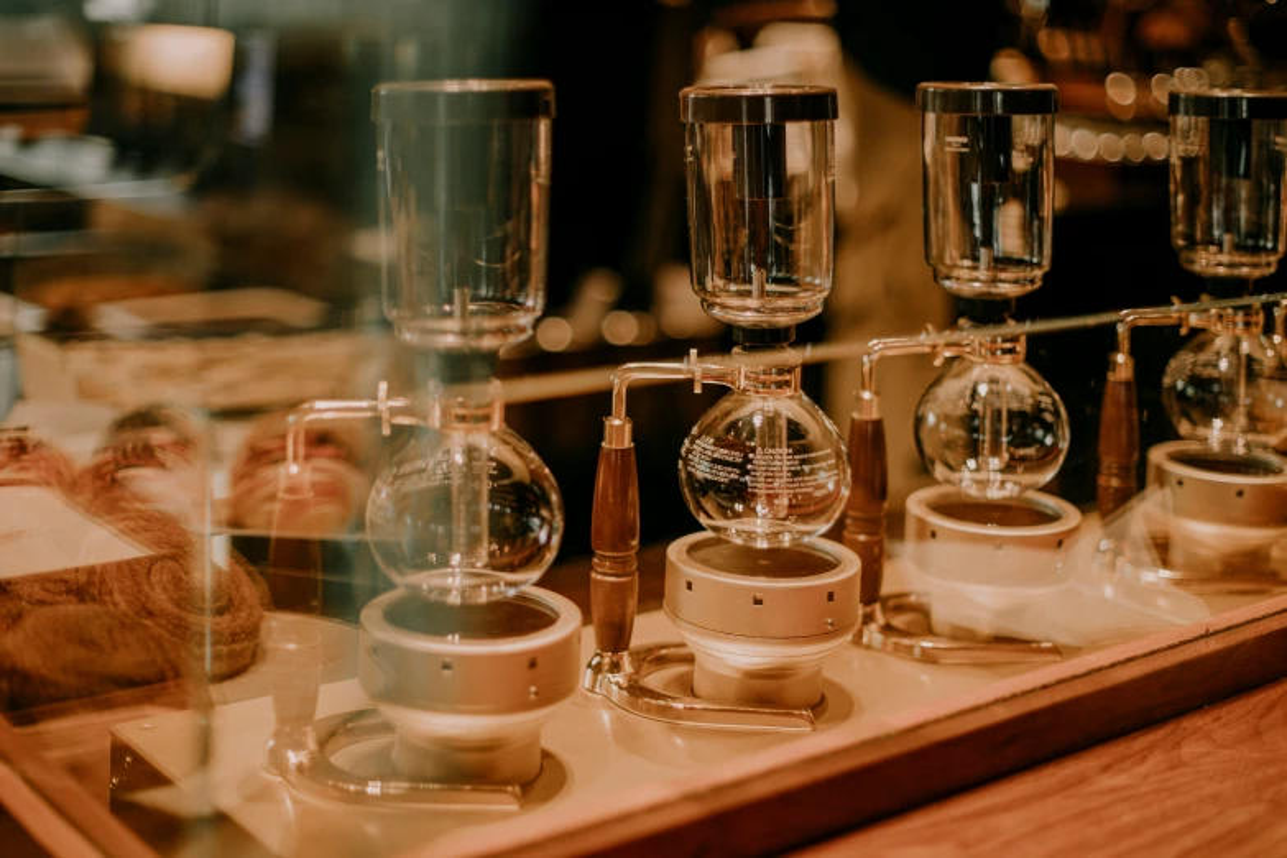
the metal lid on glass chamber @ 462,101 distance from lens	1092 millimetres.
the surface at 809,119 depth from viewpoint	1218 millimetres.
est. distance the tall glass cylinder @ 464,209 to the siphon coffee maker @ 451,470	126 millimetres.
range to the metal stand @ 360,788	1115 millimetres.
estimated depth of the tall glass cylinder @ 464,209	1126 millimetres.
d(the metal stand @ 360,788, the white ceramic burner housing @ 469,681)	73 millimetres.
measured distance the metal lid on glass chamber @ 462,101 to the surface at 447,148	26 millimetres.
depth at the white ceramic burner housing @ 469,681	1107 millimetres.
